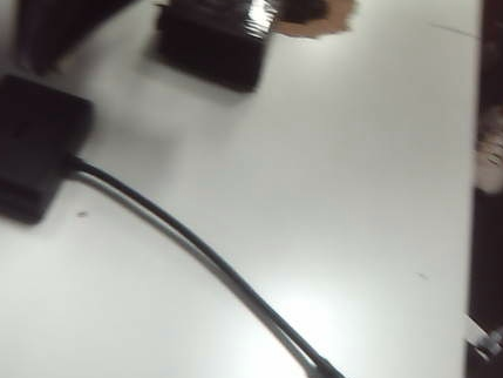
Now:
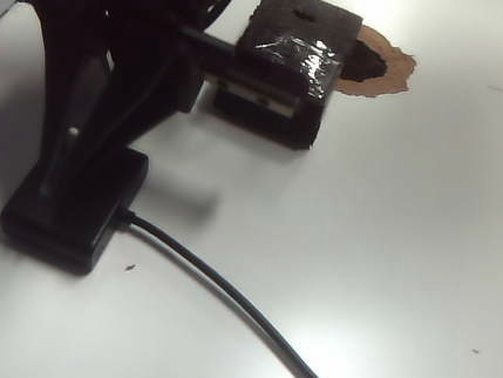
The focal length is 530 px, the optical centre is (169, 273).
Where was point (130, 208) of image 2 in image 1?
[78, 155]
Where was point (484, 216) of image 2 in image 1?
[428, 149]
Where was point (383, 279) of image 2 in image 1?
[332, 214]
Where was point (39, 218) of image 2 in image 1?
out of view
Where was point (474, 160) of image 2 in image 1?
[416, 96]
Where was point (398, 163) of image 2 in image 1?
[343, 103]
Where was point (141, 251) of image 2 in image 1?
[92, 198]
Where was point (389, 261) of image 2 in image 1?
[338, 196]
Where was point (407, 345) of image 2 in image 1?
[356, 274]
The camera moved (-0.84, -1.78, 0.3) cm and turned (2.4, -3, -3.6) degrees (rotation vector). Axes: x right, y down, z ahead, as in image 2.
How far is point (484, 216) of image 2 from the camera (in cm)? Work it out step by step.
Match in image 1: (428, 149)
Lens distortion: small
Without the rotation = (428, 149) rotated by (-2.4, 3, 3.6) degrees = (468, 187)
Parallax in y = 187 - 216 = -29 px
Pixels from centre = 187 - 273 = -86 px
Depth = (focal length * move down - pixels from centre * move ahead) / parallax = (530 * (-1.78) - (-86) * 0.3) / (-29) = (-943.4 - (-25.8)) / (-29) = -917.6 / (-29) = 31.6 cm
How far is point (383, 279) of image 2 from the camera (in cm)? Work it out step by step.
Match in image 1: (332, 214)
Lens distortion: small
Without the rotation = (332, 214) rotated by (-2.4, 3, 3.6) degrees = (365, 247)
Parallax in y = 247 - 279 = -32 px
Pixels from centre = 247 - 273 = -26 px
Depth = (focal length * move down - pixels from centre * move ahead) / parallax = (530 * (-1.78) - (-26) * 0.3) / (-32) = (-943.4 - (-7.8)) / (-32) = -935.6 / (-32) = 29.2 cm
